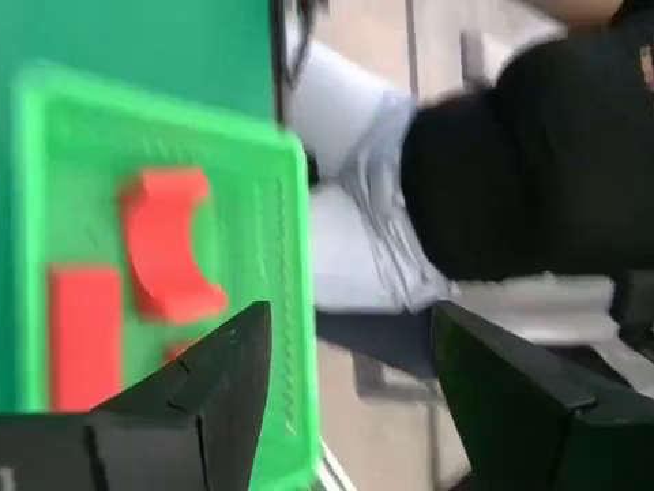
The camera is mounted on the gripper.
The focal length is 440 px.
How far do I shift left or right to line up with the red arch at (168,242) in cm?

Left: 6.9 cm.

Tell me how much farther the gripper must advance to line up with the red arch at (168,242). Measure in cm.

7.6 cm.

